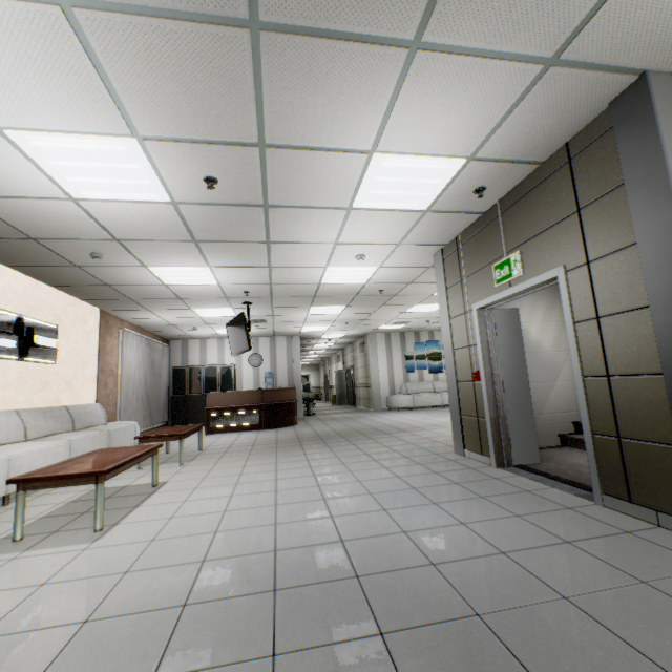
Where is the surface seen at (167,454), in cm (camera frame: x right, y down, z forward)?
(-344, 241, 685)

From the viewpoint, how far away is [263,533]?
2770 millimetres

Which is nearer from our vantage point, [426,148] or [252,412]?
[426,148]

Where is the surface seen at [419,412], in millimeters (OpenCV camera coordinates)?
(3115, 2841, 12539)

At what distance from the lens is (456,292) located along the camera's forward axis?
515 cm

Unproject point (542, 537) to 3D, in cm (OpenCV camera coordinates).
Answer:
(149, 145, 243)

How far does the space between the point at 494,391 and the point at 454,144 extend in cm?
303

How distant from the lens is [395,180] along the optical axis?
3574mm

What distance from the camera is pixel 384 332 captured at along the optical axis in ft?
47.2

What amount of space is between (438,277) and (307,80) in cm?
388

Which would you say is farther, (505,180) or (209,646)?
(505,180)

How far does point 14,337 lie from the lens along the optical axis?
17.2 ft

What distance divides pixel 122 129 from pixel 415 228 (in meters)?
3.50

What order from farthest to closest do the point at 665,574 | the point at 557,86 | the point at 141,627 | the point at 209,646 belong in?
the point at 557,86 → the point at 665,574 → the point at 141,627 → the point at 209,646

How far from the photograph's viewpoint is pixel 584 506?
9.58 ft

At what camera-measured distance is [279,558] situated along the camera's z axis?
2357 millimetres

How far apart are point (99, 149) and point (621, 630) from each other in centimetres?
463

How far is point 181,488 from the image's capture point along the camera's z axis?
14.0 ft

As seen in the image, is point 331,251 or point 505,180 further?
point 331,251

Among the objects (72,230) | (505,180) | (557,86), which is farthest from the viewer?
(72,230)

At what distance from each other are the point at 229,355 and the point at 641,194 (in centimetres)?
1267

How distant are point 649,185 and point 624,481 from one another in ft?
7.54

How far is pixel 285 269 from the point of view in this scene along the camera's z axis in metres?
6.04
